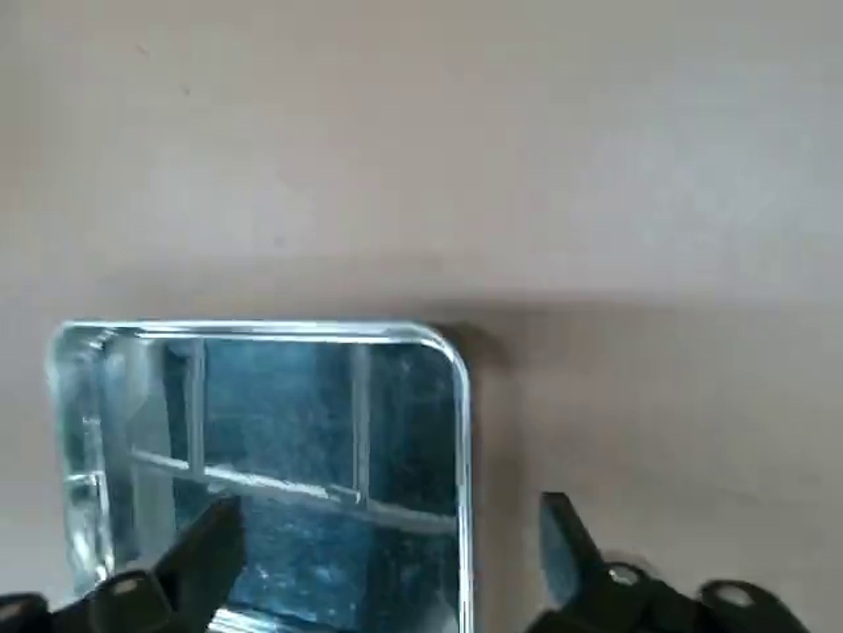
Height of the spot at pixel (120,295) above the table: 0.0 centimetres.
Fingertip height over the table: 9.6 centimetres.
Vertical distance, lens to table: 23.4 centimetres.
